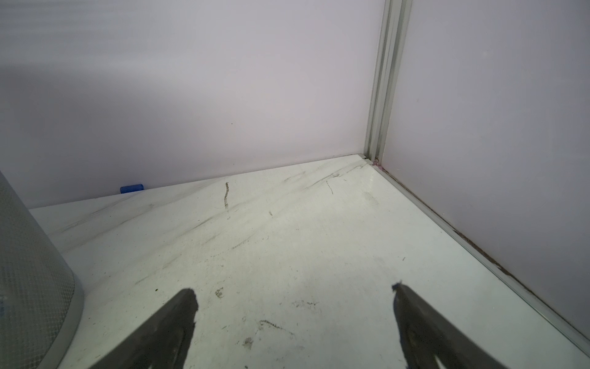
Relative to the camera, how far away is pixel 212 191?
1.175 ft

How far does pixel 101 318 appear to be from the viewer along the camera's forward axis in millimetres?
196

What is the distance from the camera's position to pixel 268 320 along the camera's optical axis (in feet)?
0.622

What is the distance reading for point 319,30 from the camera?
35.3cm

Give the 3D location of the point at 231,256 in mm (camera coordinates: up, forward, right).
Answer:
(-87, 247, -72)

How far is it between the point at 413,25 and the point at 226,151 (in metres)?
0.389

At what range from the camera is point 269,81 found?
373mm

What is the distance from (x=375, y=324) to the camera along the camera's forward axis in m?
0.184

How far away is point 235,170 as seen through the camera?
43.5 cm

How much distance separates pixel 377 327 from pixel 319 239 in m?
0.104

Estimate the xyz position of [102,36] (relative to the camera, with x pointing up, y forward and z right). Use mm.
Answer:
(187, 289, -265)

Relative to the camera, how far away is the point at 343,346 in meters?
0.171

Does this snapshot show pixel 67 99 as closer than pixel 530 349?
No

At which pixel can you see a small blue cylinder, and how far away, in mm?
(131, 188), 389 mm

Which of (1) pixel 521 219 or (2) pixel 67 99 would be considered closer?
(1) pixel 521 219

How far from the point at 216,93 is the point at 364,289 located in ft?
1.154

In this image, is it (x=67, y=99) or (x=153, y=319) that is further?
(x=67, y=99)

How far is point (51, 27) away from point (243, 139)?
28.6 centimetres
